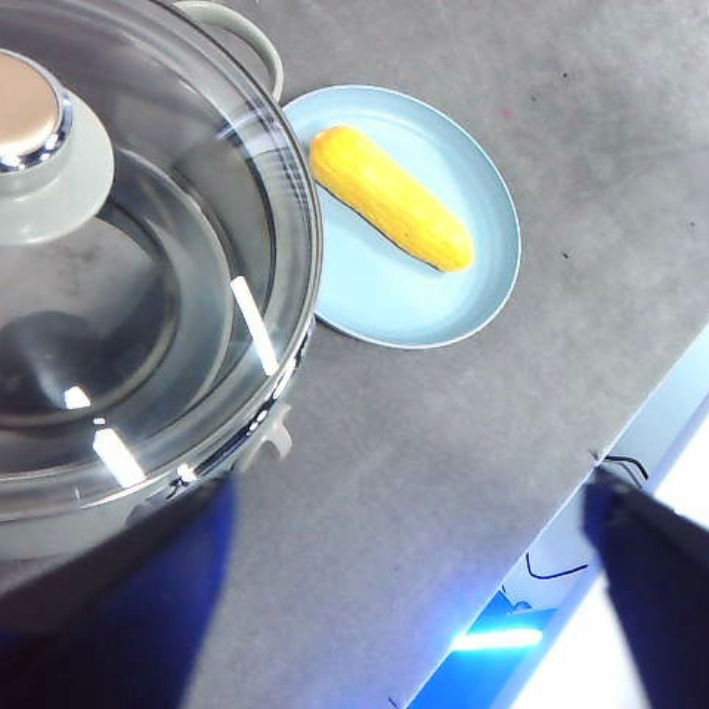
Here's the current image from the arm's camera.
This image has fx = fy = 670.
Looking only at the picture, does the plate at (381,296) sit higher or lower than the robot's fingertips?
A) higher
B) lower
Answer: A
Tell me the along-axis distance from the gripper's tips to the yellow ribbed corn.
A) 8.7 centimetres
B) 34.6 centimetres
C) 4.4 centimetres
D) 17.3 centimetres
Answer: B
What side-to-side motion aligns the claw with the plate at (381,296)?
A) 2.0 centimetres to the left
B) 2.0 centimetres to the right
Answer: A
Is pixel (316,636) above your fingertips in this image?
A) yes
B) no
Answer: B
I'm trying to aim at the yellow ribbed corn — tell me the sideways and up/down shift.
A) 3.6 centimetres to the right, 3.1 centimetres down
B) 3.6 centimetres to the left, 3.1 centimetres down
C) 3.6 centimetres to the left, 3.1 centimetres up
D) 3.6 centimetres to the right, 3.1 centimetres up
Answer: C
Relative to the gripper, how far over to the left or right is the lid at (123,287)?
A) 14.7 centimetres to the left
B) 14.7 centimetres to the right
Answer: A
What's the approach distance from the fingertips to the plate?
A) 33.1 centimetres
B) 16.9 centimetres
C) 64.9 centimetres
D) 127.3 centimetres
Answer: A
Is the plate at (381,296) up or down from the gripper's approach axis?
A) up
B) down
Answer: B
